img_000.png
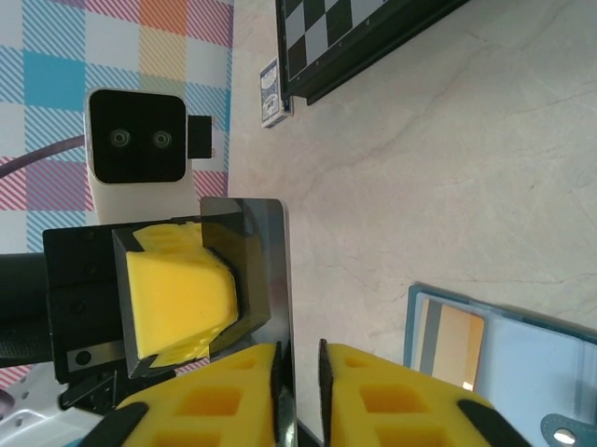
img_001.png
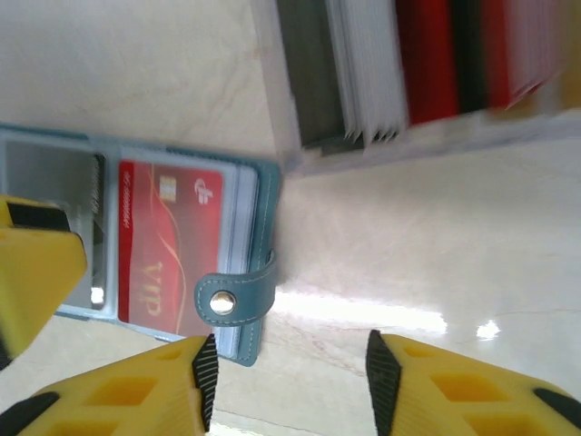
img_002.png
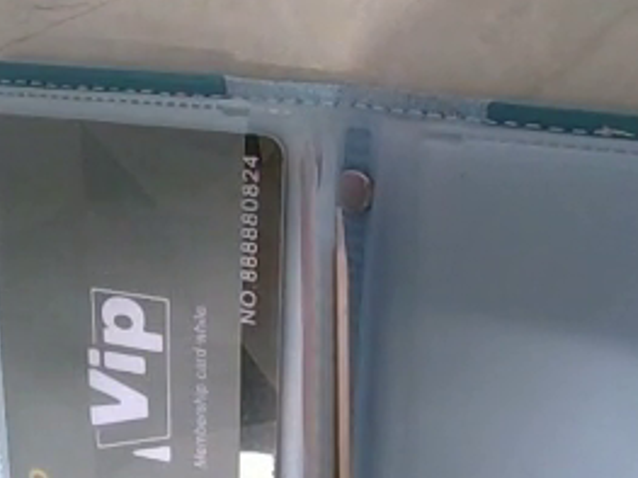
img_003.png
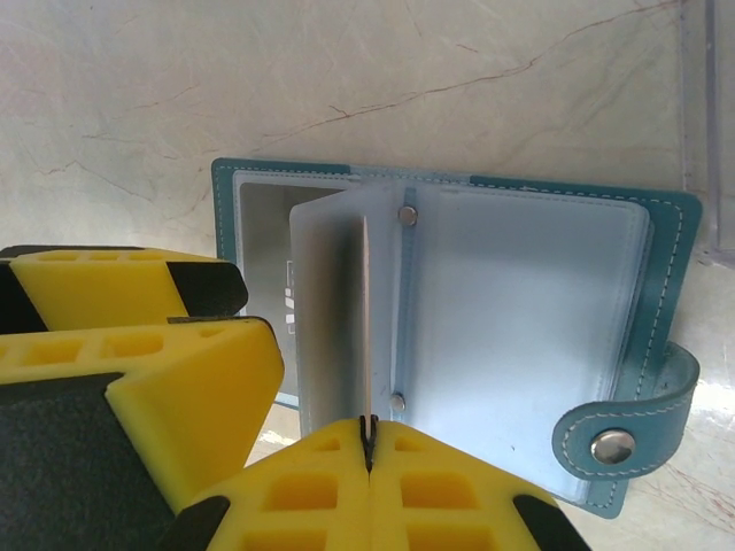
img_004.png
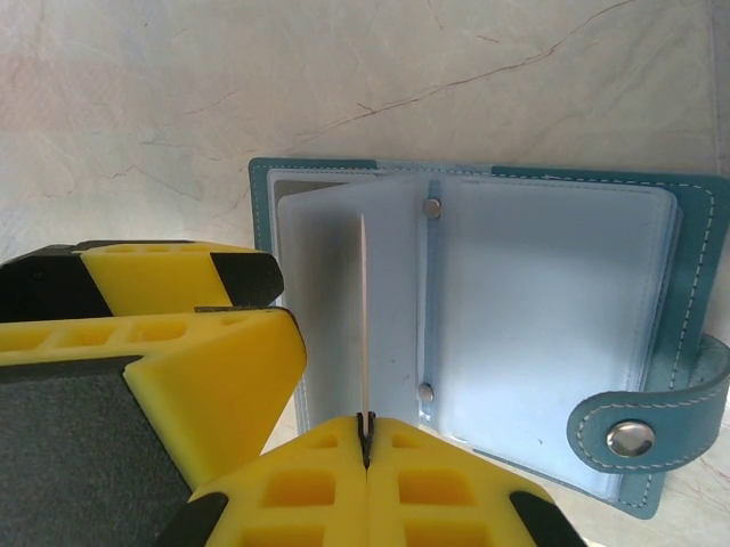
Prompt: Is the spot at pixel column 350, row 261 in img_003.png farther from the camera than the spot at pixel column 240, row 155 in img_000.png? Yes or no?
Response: no

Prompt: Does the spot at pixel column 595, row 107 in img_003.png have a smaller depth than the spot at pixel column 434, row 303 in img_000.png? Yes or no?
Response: yes

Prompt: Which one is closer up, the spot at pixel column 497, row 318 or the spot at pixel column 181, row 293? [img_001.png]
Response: spot at pixel column 497, row 318

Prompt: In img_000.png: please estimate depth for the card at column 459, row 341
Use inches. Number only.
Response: 11.5

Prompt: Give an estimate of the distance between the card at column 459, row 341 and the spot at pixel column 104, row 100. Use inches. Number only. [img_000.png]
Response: 11.5

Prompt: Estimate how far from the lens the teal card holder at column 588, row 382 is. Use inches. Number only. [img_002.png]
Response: 5.2

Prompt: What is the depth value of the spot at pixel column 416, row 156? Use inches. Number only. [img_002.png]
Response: 5.5

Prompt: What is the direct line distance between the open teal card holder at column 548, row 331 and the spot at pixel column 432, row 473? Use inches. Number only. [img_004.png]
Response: 3.2

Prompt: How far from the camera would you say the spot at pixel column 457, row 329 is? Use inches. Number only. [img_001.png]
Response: 6.2

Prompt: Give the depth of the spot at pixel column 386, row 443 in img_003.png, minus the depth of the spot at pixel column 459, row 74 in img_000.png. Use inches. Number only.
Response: -8.6

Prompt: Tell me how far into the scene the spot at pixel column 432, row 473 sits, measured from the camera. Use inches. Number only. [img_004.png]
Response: 2.8

